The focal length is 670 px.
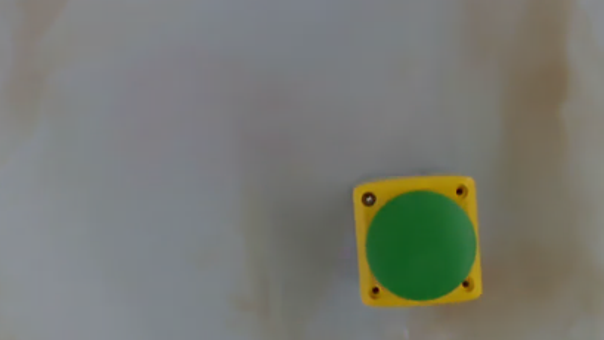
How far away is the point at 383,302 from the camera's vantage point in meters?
0.37

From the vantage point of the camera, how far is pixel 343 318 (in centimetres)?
43.4

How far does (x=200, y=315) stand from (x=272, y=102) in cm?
14.7

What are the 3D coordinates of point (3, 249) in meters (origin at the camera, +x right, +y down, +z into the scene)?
(-0.193, 0.052, 0.445)

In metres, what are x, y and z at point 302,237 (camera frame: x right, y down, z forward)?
(0.000, 0.044, 0.434)

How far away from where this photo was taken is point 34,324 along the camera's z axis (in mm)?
445

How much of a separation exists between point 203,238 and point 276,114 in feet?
0.31

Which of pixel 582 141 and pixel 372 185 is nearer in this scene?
pixel 372 185

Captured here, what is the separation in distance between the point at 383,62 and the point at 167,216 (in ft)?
0.56

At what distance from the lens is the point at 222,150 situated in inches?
17.14

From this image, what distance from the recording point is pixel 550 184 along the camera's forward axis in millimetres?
424

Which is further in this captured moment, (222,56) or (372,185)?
(222,56)

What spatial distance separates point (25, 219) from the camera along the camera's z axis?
44.4 cm

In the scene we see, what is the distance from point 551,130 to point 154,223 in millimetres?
264

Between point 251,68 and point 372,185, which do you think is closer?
point 372,185

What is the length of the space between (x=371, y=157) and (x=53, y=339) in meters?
0.24

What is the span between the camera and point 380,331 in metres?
0.43

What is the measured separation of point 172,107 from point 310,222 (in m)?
0.12

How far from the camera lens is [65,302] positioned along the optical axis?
444mm

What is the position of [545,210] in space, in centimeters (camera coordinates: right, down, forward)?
(15.8, 2.6, 42.5)

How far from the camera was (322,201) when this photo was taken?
433 millimetres
